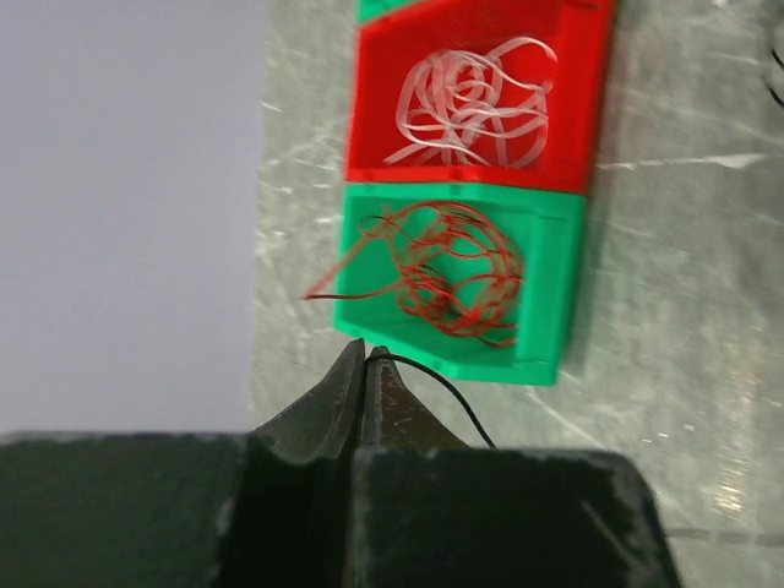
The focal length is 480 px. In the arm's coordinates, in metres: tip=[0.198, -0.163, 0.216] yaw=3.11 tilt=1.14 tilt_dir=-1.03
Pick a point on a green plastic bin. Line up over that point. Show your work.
Green plastic bin: pixel (543, 221)
Going straight down, the gripper lands at: (651, 327)
Gap right in the image ≈ -0.045 m
Gap up in the image ≈ 0.063 m
Image right, in the arm's axes = (cos(yaw), sin(yaw)) = (cos(3.11), sin(3.11)) = (-1.000, 0.032)
Image up, in the arm's axes = (-sin(yaw), cos(yaw)) = (-0.032, -1.000)
Move = gap right × image right + gap up × image up = -0.045 × (-1.000, 0.032) + 0.063 × (-0.032, -1.000) = (0.043, -0.064) m
New position = tip + move = (0.198, -0.163) + (0.043, -0.064) = (0.241, -0.227) m
Length of the move = √(0.043² + (-0.064)²) = 0.077 m
Lined up to begin with (within 0.02 m)? 0.077 ≥ 0.02, so no
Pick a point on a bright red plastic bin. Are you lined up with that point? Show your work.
Bright red plastic bin: pixel (396, 42)
Going straight down, the gripper lands at: (651, 327)
Gap right in the image ≈ -0.161 m
Gap up in the image ≈ 0.209 m
Image right, in the arm's axes = (cos(yaw), sin(yaw)) = (cos(3.11), sin(3.11)) = (-1.000, 0.032)
Image up, in the arm's axes = (-sin(yaw), cos(yaw)) = (-0.032, -1.000)
Move = gap right × image right + gap up × image up = -0.161 × (-1.000, 0.032) + 0.209 × (-0.032, -1.000) = (0.154, -0.214) m
New position = tip + move = (0.198, -0.163) + (0.154, -0.214) = (0.352, -0.377) m
Length of the move = √(0.154² + (-0.214)²) = 0.264 m
Lined up (within 0.02 m)? 0.264 ≥ 0.02, so no
